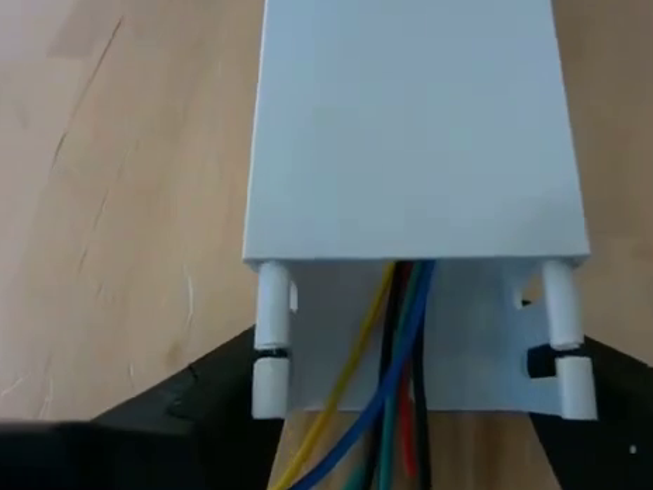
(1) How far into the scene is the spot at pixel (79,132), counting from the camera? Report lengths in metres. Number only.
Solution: 0.143
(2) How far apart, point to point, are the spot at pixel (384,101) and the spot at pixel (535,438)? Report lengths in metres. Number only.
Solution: 0.087
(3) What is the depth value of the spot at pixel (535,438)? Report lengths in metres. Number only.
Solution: 0.106
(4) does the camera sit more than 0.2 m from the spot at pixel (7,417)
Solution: nope
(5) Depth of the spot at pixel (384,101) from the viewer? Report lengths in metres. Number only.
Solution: 0.085
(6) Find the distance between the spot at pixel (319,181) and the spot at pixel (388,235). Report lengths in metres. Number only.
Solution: 0.016
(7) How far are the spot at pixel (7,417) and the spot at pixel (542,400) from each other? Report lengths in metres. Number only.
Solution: 0.128
